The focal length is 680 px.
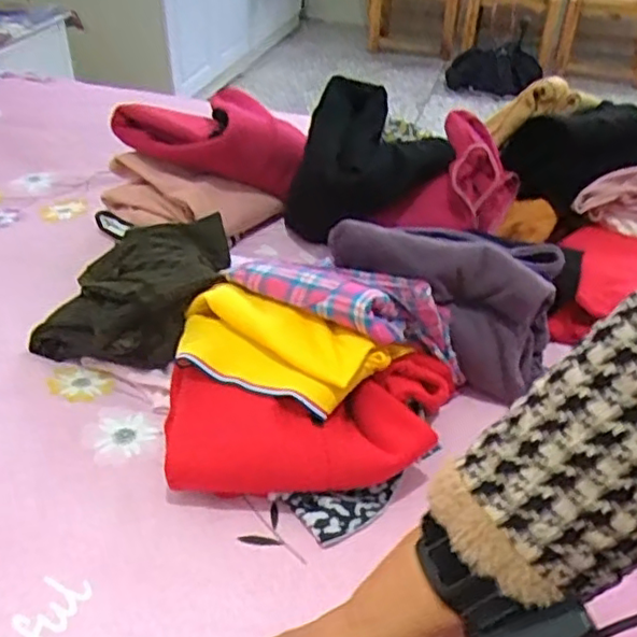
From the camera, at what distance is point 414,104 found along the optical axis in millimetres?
2523

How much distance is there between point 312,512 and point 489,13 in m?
2.355

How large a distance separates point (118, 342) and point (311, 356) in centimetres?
19.2

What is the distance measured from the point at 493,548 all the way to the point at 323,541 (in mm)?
242

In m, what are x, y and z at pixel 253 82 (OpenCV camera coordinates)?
(-0.250, -0.908, 2.616)

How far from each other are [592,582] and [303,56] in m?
2.450

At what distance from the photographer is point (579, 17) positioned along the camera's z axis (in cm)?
251.4

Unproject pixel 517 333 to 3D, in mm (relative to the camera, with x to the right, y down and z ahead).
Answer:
(184, 13, 631)

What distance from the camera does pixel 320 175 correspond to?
2.580 feet

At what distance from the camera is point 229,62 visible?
2315 millimetres

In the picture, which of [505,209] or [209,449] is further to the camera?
[505,209]

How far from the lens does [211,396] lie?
576 mm

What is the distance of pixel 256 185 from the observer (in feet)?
2.790

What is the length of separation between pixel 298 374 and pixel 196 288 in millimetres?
129

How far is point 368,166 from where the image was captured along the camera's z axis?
0.779 meters

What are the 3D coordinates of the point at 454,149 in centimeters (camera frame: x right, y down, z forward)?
(16.2, -20.2, 81.0)

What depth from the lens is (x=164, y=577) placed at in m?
0.505

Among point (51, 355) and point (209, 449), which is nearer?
point (209, 449)

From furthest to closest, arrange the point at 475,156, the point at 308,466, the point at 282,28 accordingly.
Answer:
the point at 282,28 > the point at 475,156 > the point at 308,466

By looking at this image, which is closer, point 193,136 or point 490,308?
point 490,308

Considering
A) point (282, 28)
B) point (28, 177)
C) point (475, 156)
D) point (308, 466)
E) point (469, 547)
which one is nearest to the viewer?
point (469, 547)

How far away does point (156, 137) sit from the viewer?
2.776ft

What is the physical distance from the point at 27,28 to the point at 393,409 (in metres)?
1.409
